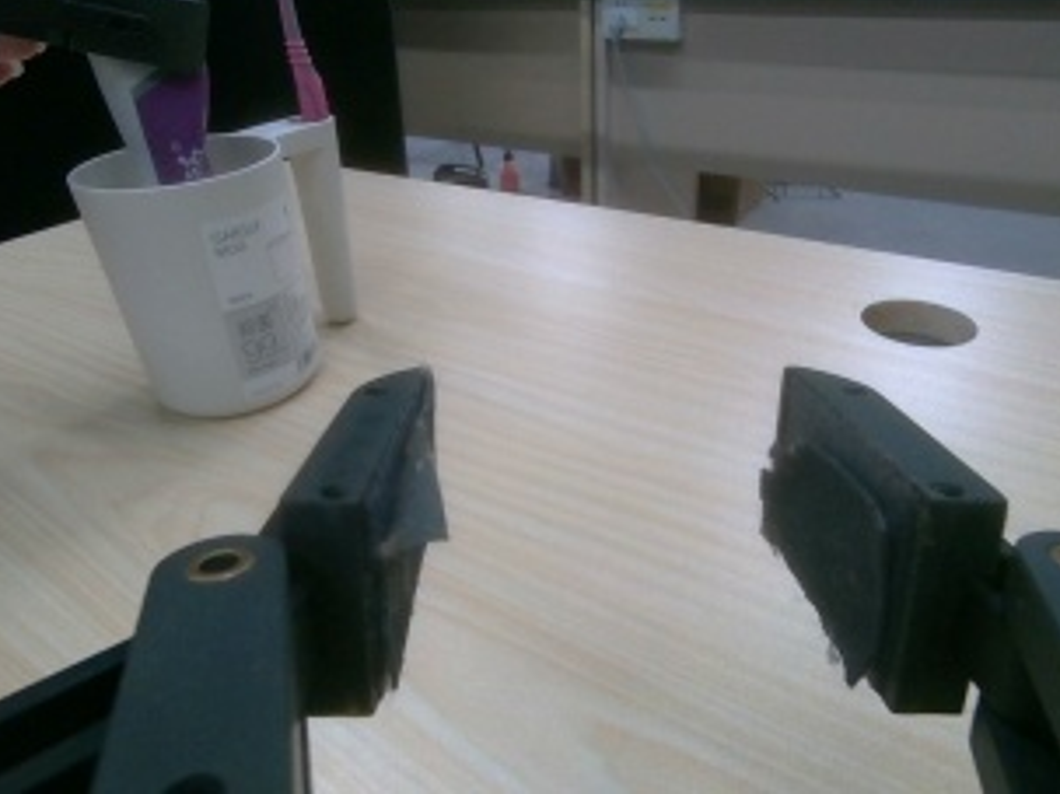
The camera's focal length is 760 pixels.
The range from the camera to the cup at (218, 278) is 277 millimeters.
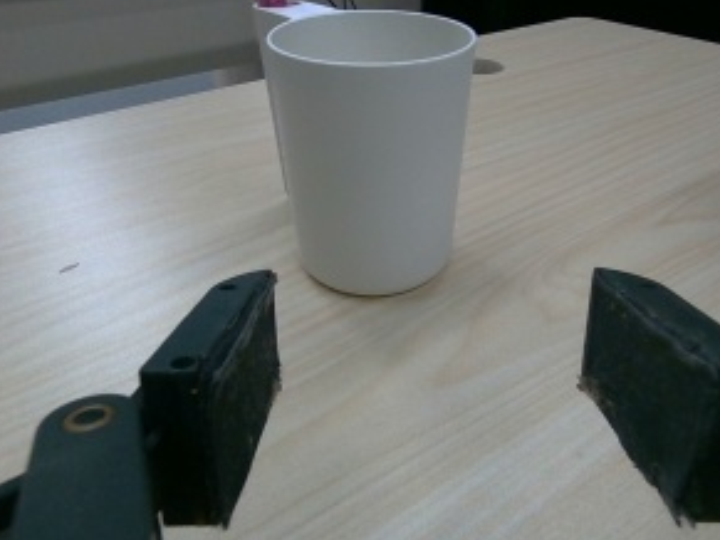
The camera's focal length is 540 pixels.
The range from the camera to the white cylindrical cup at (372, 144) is 181 millimeters.
